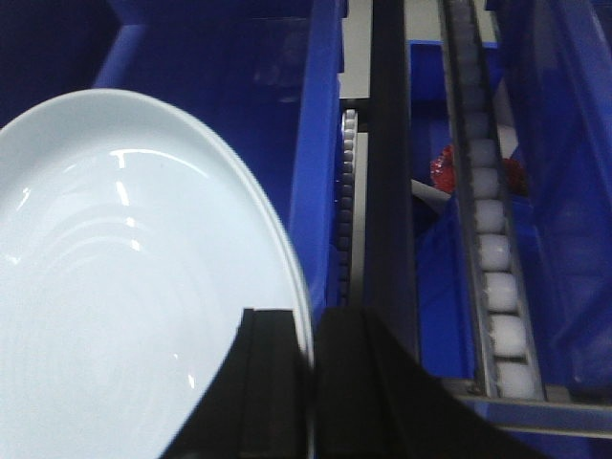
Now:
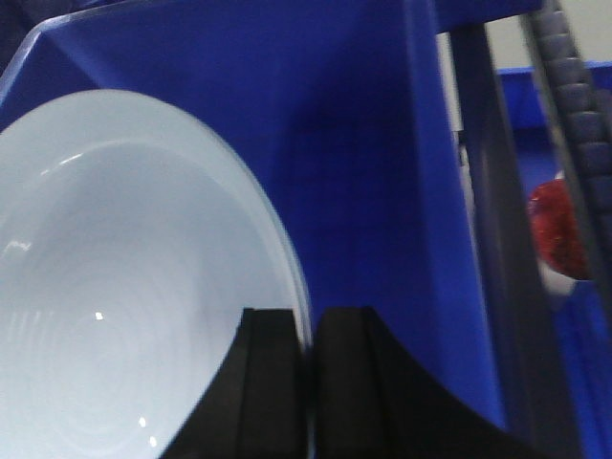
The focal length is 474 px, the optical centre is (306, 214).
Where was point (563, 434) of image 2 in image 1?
[404, 194]
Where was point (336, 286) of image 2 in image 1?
[259, 121]
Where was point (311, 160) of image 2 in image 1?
[251, 40]
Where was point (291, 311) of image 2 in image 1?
on the gripper
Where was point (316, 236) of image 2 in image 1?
[249, 90]
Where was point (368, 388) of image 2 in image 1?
on the gripper
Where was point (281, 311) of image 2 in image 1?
on the gripper
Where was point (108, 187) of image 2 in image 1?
out of view
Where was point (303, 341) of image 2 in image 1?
on the gripper
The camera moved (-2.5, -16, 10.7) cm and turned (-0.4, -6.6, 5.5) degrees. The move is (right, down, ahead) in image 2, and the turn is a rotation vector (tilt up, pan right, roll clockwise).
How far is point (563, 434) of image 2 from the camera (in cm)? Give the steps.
Match in image 1: (404, 194)
Lens distortion: small
Corrected for the turn = (404, 194) rotated by (0.4, 6.6, -5.5) degrees = (460, 178)
Shift in y = 178 − 434 = -256 px
Pixels from centre = 178 − 214 = -36 px
Depth = (focal length × move down − pixels from centre × move ahead) ÷ shift = (474 × (-16) − (-36) × 10.7) ÷ (-256) = (-7584 − (-385.2)) ÷ (-256) = -7198.8 ÷ (-256) = 28.1 cm
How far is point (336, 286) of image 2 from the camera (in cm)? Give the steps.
Match in image 1: (259, 121)
Lens distortion: small
Corrected for the turn = (259, 121) rotated by (0.4, 6.6, -5.5) degrees = (305, 120)
Shift in y = 120 − 286 = -166 px
Pixels from centre = 120 − 214 = -94 px
Depth = (focal length × move down − pixels from centre × move ahead) ÷ shift = (474 × (-16) − (-94) × 10.7) ÷ (-166) = (-7584 − (-1005.8)) ÷ (-166) = -6578.2 ÷ (-166) = 39.6 cm
